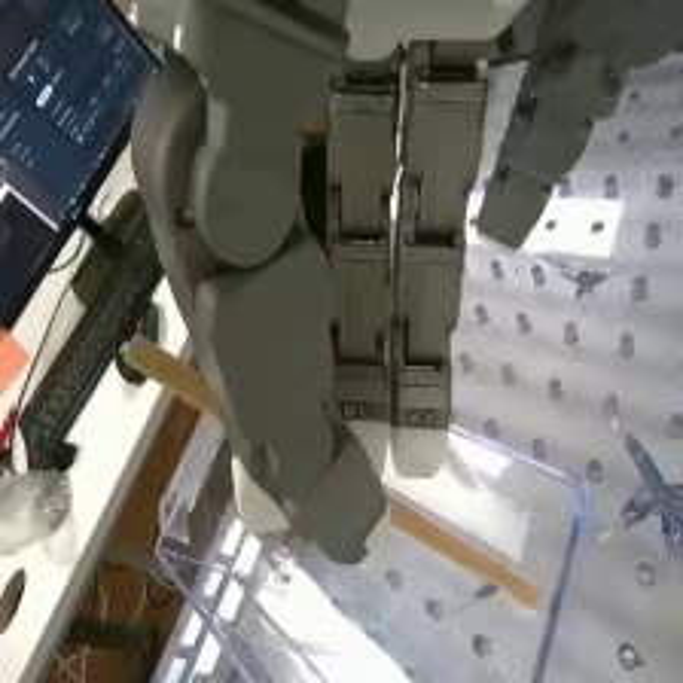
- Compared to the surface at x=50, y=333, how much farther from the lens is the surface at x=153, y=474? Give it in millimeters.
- Roughly 842mm farther from the camera.
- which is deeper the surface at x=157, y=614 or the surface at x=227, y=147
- The surface at x=157, y=614 is the farther one.
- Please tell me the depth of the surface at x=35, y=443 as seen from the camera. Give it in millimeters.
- 653mm.
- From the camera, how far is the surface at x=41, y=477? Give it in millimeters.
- That's 557mm.
